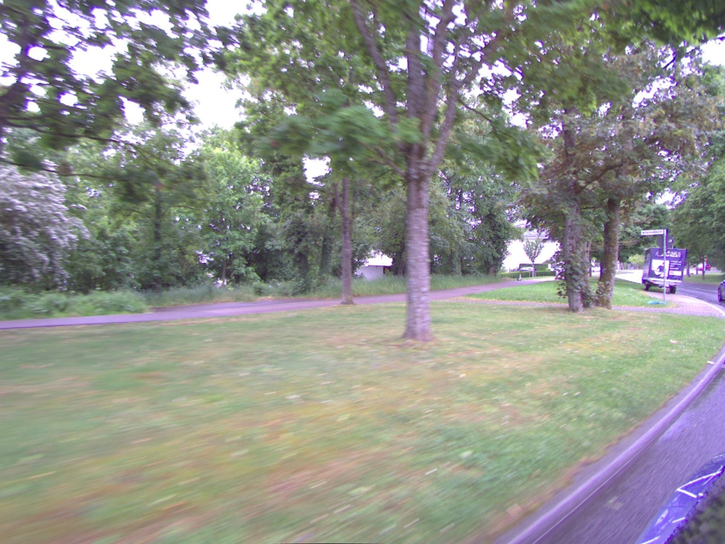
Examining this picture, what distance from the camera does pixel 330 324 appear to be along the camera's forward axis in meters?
9.52

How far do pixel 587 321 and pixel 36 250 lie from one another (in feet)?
58.4

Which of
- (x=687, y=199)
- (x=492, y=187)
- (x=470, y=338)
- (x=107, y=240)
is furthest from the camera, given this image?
(x=687, y=199)

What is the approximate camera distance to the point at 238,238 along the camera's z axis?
106 ft

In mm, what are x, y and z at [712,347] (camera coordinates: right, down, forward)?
(6199, 1278, 8508)

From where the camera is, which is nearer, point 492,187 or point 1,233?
point 1,233

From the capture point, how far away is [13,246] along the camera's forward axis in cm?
1461

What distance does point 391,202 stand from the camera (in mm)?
28375

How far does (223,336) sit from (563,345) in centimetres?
557

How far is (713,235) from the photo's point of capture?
5564 centimetres

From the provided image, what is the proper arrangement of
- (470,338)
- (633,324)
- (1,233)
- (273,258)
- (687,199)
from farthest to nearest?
(687,199), (273,258), (1,233), (633,324), (470,338)

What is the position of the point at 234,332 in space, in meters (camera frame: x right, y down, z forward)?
(-2.21, 1.01, 7.63)

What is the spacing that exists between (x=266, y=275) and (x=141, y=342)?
3398 cm

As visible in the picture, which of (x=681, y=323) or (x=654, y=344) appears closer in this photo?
(x=654, y=344)

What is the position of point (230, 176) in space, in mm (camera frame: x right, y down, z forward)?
(-9805, -6833, 32594)

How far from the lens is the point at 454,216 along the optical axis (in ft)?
102

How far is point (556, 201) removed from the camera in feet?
41.9

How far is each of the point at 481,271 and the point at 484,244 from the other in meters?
2.59

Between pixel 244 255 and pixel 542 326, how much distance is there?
31147 mm

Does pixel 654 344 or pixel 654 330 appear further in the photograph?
pixel 654 330

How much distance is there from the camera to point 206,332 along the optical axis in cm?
752

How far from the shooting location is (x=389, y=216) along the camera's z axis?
25.3 m

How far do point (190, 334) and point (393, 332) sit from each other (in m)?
3.53
